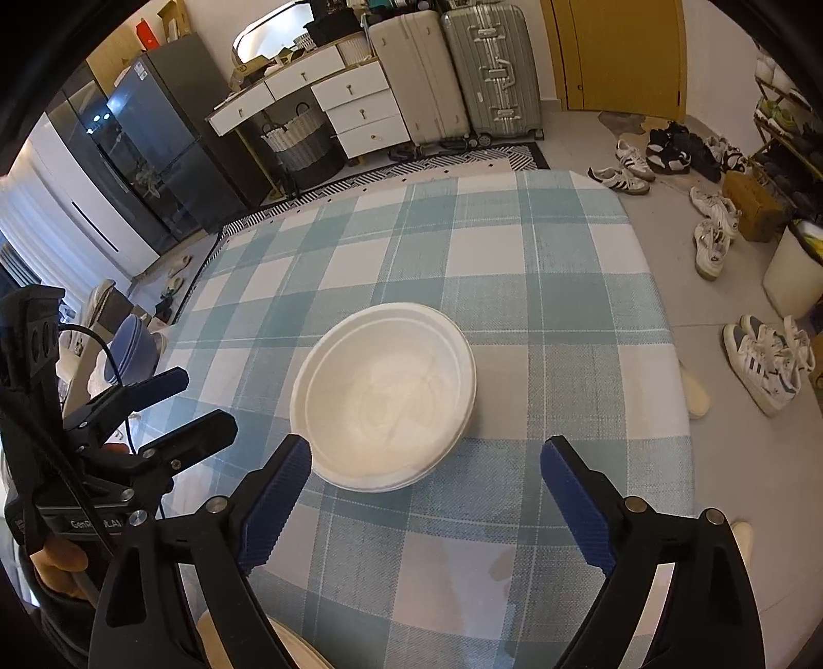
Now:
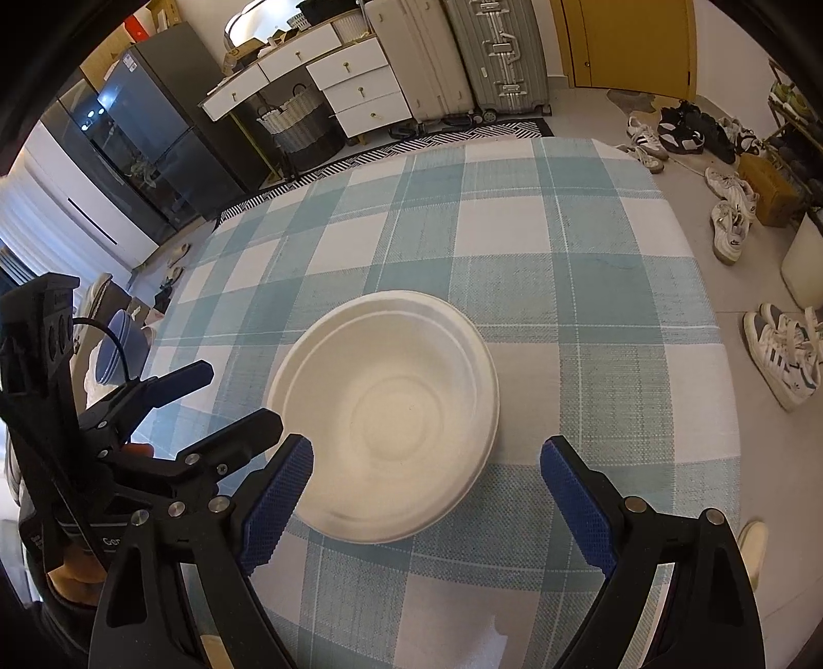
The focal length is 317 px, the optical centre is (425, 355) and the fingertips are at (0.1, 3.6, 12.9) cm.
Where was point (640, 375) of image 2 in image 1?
[596, 369]
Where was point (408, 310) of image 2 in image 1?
[407, 318]
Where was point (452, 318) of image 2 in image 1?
[444, 325]
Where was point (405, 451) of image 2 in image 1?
[402, 429]
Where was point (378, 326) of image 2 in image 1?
[382, 331]
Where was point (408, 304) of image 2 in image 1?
[407, 314]
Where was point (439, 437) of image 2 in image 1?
[427, 418]
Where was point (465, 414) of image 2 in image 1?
[450, 400]
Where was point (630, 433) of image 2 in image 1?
[587, 414]
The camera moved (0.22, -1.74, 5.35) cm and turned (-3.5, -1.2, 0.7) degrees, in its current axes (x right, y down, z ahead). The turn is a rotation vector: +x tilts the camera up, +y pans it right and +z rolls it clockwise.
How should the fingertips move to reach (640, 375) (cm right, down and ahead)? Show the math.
Same point in image 1: (596, 369)
Lens distortion: too large to triangulate
Depth ≈ 16.9 cm
Right of the camera ≈ 13.8 cm
Down from the camera ≈ 1.3 cm
From the fingertips = (right, down, depth) − fingertips = (13.8, 1.3, 16.9) − (0.1, 3.6, 12.9) = (13.7, -2.3, 4.0) cm
Between the fingers? no
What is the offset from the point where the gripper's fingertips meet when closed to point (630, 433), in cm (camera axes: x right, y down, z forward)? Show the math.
Same point in image 1: (587, 414)
Lens distortion: too large to triangulate
Depth ≈ 15.7 cm
Right of the camera ≈ 12.3 cm
Down from the camera ≈ 4.7 cm
From the fingertips = (right, down, depth) − fingertips = (12.3, 4.7, 15.7) − (0.1, 3.6, 12.9) = (12.2, 1.1, 2.8) cm
Between the fingers? no
